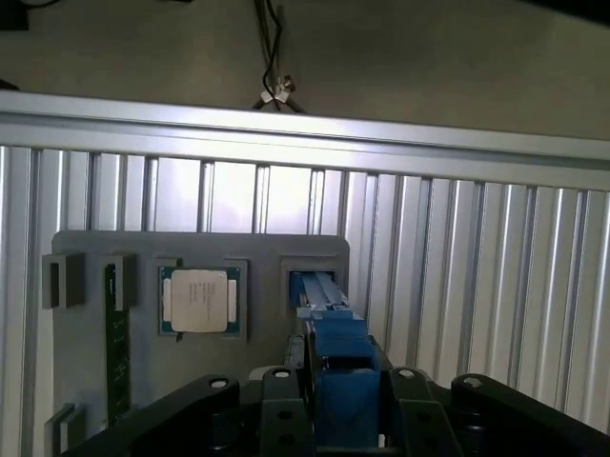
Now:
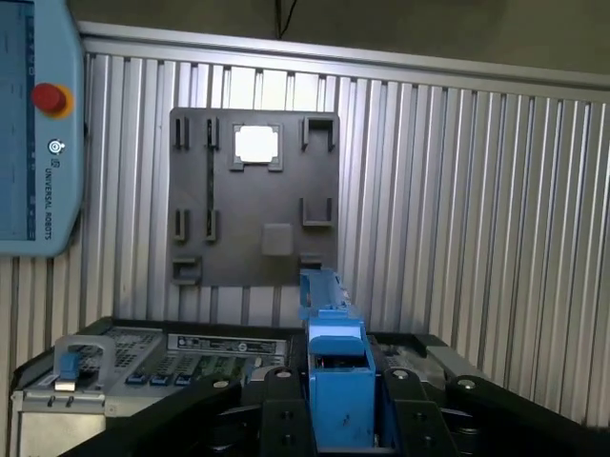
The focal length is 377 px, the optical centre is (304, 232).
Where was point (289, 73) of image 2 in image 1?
[259, 165]
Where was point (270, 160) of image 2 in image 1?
[224, 328]
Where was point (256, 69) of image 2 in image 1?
[203, 161]
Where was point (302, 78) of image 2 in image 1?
[281, 172]
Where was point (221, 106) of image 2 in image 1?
[143, 224]
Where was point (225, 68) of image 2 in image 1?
[148, 158]
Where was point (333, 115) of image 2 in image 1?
[336, 244]
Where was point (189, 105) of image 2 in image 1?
[87, 222]
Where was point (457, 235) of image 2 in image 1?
hidden
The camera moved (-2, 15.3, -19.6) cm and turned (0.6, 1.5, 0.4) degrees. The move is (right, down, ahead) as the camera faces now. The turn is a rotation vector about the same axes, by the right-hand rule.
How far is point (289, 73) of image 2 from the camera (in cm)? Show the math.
In image 1: (259, 165)
Lens distortion: small
Without the rotation = (259, 165) rotated by (-0.6, -1.5, -0.4) degrees = (249, 169)
Disparity in y = 169 - 73 = 96 px
Pixels from centre = 169 - 232 = -63 px
Depth = (focal length * move down - pixels from centre * move ahead) / disparity = (377 * 15.3 - (-63) * (-19.6)) / 96 = (5768.1 - 1234.8) / 96 = 4533.3 / 96 = 47.2 cm
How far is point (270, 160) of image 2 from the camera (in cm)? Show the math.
In image 1: (224, 328)
Lens distortion: small
Without the rotation = (224, 328) rotated by (-0.6, -1.5, -0.4) degrees = (214, 333)
Disparity in y = 333 - 160 = 173 px
Pixels from centre = 333 - 232 = 101 px
Depth = (focal length * move down - pixels from centre * move ahead) / disparity = (377 * 15.3 - 101 * (-19.6)) / 173 = (5768.1 - (-1979.6)) / 173 = 7747.7 / 173 = 44.8 cm
